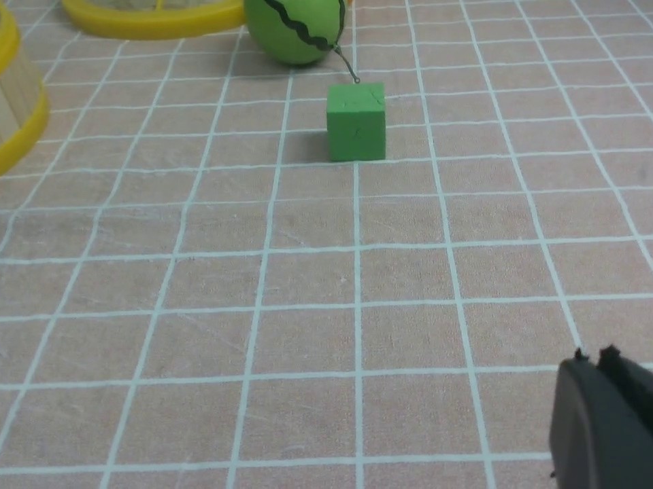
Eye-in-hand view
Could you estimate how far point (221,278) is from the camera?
roughly 12.4 inches

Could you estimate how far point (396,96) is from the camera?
roughly 17.2 inches

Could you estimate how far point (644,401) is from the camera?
roughly 3.6 inches

